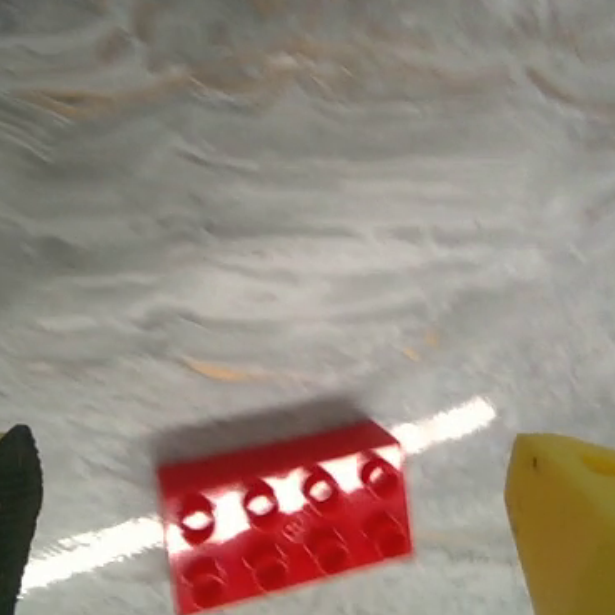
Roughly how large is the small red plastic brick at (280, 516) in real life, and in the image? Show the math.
True size ~ 6.2 cm
Endpoints: (166, 542), (403, 490)
Size in pixels = sqrt((403 - 166)**2 + (542 - 490)**2) = 243 px
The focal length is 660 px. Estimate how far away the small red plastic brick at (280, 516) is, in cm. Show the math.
Distance = focal length * true size / size in pixels = 660 * 6.2 / 243 = 16.8 cm
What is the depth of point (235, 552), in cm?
16.0
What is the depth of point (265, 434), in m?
0.181
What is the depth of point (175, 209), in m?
0.174
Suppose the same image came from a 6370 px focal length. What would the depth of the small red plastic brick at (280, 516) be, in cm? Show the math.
Distance = focal length * true size / size in pixels = 6370 * 6.2 / 243 = 162.5 cm
